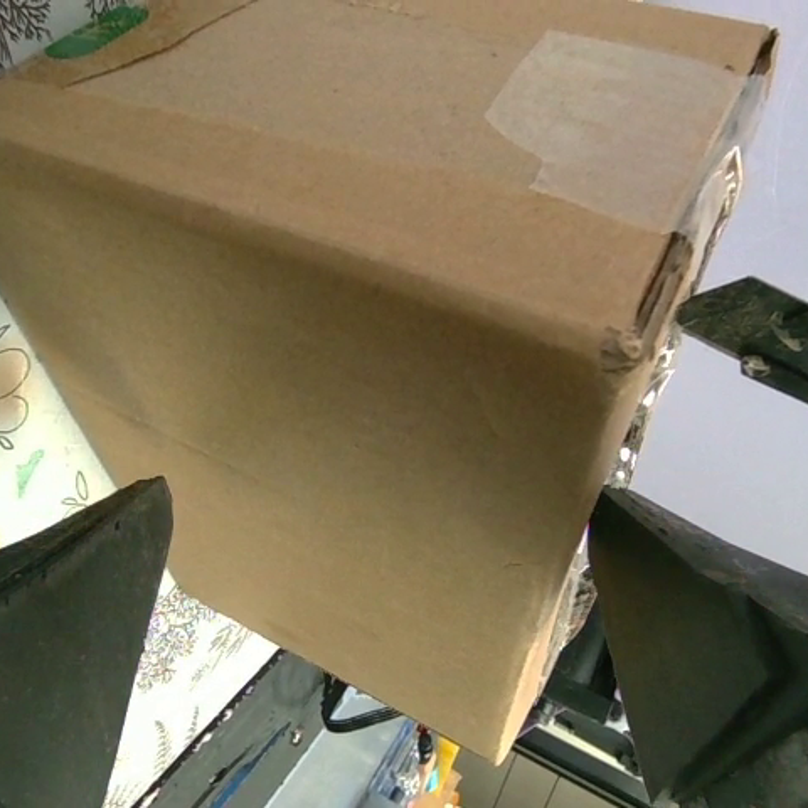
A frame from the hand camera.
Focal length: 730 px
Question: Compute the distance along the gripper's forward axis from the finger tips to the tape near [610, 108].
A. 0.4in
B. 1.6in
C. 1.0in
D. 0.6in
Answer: C. 1.0in

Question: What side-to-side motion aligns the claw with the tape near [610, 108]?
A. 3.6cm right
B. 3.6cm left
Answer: A. 3.6cm right

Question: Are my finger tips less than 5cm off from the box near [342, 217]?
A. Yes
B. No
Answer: B. No

